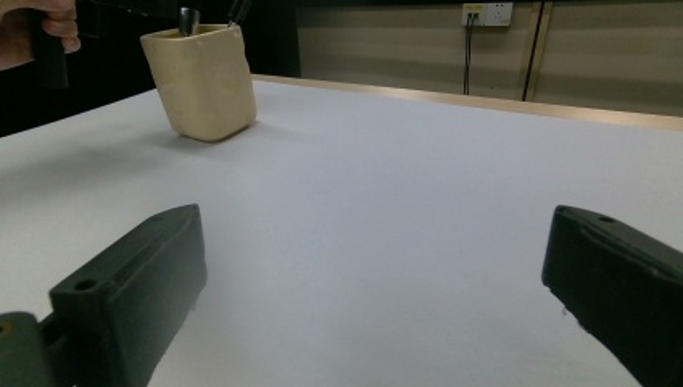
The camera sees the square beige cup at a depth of 13in.
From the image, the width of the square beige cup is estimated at 4in.
